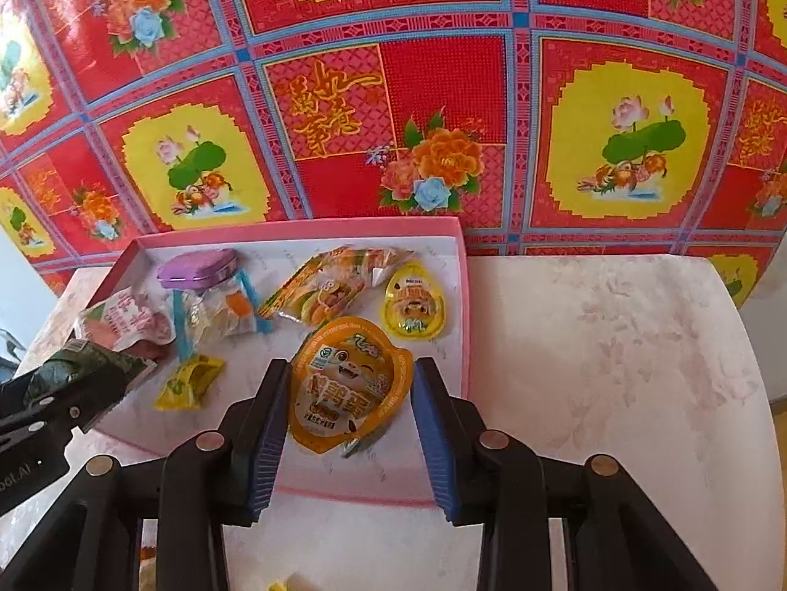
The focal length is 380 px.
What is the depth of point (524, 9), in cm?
13.8
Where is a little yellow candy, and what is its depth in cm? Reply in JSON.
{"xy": [191, 382], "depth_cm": 20.3}
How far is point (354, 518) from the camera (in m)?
0.152
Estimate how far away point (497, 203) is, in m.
0.230
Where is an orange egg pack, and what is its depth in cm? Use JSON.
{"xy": [351, 391], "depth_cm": 11.2}
